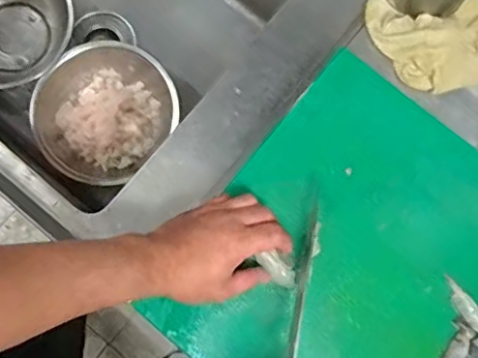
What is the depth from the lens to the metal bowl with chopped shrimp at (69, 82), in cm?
98.4
